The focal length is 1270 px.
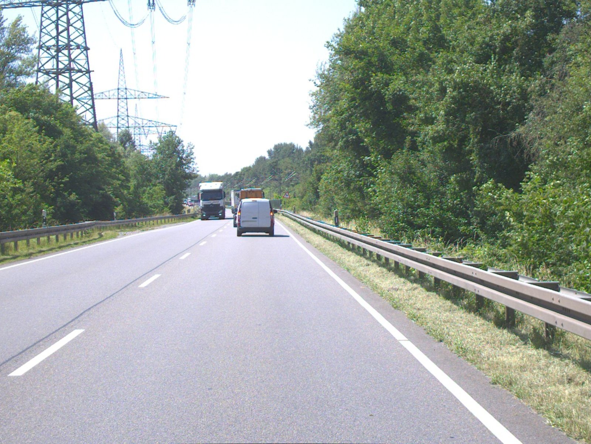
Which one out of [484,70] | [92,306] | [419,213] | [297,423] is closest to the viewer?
[297,423]

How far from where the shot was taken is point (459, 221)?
1661 inches

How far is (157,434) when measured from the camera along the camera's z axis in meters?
8.31

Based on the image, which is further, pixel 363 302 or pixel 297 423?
pixel 363 302

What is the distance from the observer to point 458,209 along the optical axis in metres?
42.9

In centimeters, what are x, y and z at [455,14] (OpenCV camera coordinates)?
(676, -867, 5338)

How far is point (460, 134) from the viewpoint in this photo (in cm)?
3783

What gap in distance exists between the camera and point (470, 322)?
15211mm

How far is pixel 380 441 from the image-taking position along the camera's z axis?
8.14 metres

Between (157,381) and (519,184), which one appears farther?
(519,184)

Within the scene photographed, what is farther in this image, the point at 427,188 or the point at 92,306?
the point at 427,188

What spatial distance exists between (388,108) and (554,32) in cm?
1952

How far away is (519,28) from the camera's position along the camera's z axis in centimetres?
3556

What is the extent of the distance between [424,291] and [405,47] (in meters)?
36.2

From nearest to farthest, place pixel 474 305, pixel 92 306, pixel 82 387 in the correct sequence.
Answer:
pixel 82 387, pixel 474 305, pixel 92 306

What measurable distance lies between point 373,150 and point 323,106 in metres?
7.20

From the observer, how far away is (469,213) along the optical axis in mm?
42477

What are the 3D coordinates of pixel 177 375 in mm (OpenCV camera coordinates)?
(-1038, 1338, 11120)

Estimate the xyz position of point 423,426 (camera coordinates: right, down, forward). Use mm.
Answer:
(884, 1395, 8739)

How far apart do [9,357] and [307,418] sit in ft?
14.3

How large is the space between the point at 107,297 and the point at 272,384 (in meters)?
9.89

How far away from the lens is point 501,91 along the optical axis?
118ft

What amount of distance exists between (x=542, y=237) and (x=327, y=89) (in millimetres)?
42259
